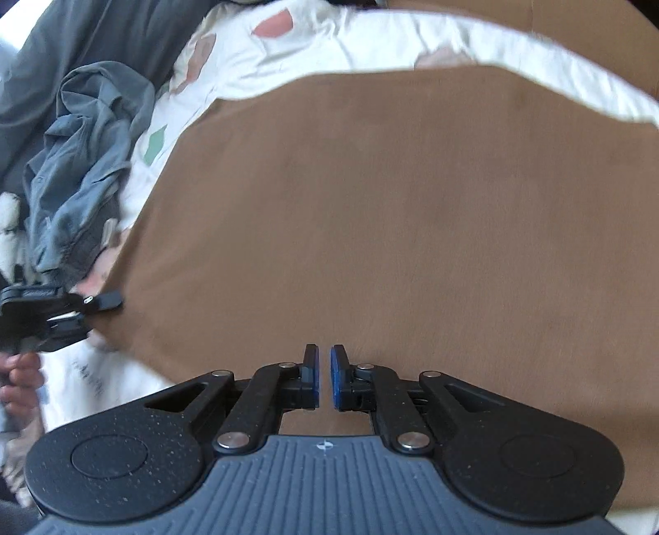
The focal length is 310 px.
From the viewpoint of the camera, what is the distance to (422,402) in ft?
0.265

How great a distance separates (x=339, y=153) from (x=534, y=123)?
171 mm

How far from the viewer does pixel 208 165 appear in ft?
0.929

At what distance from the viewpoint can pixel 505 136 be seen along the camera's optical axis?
0.635 feet

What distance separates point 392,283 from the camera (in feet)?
0.600

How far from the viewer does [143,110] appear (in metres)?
0.416

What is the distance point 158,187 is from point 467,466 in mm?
364

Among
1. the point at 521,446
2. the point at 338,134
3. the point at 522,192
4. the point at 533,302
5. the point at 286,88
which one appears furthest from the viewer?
the point at 286,88

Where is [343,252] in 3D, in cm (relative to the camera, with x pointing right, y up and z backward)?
(1.0, 1.7, -20.1)

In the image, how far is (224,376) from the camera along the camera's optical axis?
3.38 inches

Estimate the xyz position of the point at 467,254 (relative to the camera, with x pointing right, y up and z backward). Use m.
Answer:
(0.085, 0.015, -0.175)

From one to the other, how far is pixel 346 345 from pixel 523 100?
257 millimetres

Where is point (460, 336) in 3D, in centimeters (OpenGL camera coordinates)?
(7.3, -3.2, -15.9)

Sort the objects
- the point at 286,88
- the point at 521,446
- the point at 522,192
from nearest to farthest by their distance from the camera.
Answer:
the point at 521,446 < the point at 522,192 < the point at 286,88

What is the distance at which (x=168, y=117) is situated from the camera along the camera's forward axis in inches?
14.15

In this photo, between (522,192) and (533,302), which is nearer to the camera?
(533,302)

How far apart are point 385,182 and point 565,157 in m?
0.149

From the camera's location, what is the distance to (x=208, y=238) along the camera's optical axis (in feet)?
0.803

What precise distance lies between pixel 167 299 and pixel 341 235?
157mm

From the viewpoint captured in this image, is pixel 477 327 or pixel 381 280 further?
pixel 381 280

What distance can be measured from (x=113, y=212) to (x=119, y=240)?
0.216ft

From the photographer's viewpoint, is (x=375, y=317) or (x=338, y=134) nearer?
(x=375, y=317)

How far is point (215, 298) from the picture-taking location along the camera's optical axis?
22.0 centimetres
